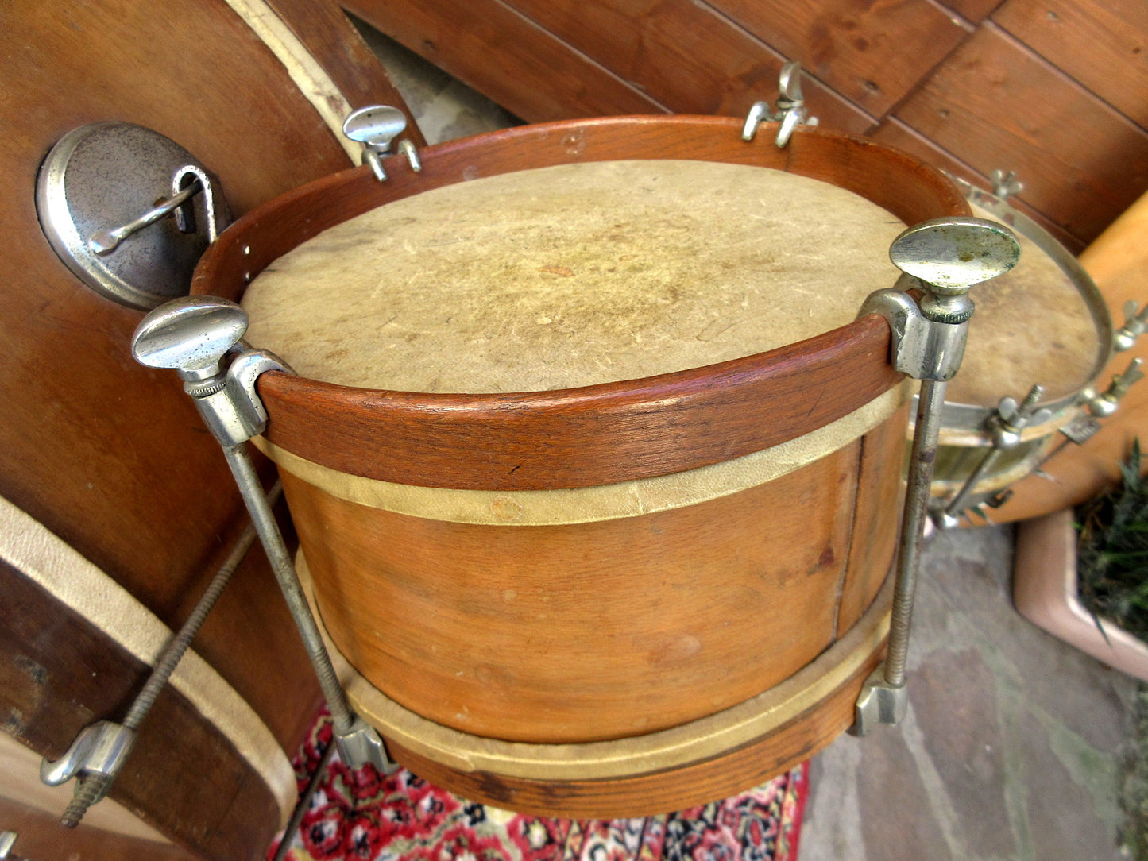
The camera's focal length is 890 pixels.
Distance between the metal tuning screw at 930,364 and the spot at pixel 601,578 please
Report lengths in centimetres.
Approx. 20.0 cm
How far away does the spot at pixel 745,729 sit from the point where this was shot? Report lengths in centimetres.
Approx. 54.5 cm
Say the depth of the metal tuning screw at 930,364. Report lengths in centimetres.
Approx. 44.4 cm
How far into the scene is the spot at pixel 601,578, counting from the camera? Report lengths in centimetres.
Approx. 47.1 cm
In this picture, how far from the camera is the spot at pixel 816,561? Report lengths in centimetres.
Approx. 51.9 cm
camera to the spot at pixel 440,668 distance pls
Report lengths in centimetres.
Approx. 53.1 cm
